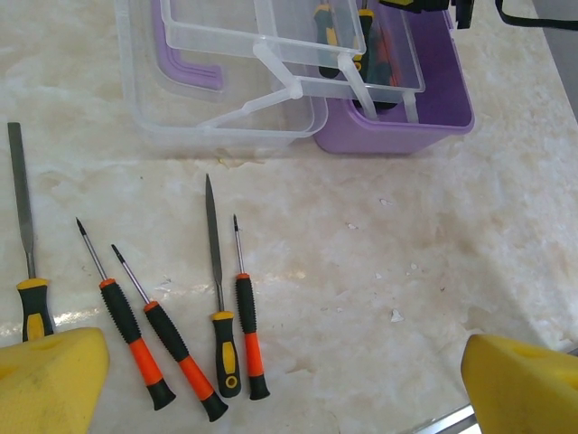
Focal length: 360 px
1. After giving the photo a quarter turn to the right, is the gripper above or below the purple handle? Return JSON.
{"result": "below"}
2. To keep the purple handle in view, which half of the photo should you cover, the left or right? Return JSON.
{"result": "right"}
